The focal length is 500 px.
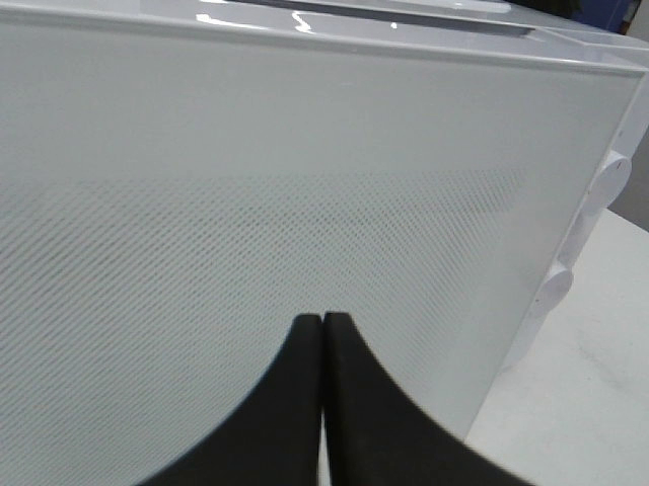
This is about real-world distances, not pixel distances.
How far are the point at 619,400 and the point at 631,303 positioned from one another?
13.4 cm

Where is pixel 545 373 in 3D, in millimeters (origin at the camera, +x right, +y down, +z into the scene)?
(165, 113, 374)

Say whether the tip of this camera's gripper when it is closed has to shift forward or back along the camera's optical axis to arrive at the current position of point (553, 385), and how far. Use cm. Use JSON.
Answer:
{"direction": "forward", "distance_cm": 24.4}

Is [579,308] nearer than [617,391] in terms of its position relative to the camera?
No

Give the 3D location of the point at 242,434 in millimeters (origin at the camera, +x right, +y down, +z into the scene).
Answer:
(-11, 30, 70)

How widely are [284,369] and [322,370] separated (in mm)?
11

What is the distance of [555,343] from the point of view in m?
0.404

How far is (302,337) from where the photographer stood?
0.335 ft

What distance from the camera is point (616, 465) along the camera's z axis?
31.5 cm

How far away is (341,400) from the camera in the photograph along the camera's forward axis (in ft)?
0.266

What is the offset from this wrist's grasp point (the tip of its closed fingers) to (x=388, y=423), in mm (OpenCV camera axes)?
(10, -2, -48)

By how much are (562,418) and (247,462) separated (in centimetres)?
34.2

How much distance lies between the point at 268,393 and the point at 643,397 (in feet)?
1.262

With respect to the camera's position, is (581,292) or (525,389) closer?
(525,389)

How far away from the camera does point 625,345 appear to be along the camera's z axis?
1.350ft

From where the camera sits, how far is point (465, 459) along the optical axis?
0.208ft

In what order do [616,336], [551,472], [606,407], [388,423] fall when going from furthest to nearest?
[616,336] > [606,407] > [551,472] > [388,423]

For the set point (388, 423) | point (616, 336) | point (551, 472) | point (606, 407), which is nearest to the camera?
point (388, 423)

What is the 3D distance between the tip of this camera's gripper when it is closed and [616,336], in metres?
0.392

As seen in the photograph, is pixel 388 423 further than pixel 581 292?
No

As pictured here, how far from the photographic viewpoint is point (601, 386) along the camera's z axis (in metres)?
0.370

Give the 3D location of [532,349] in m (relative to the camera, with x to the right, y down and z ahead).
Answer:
(0.164, 0.101, 0.394)

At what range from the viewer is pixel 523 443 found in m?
0.319

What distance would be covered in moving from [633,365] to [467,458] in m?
0.406

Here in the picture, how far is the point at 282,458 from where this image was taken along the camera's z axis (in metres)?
0.064
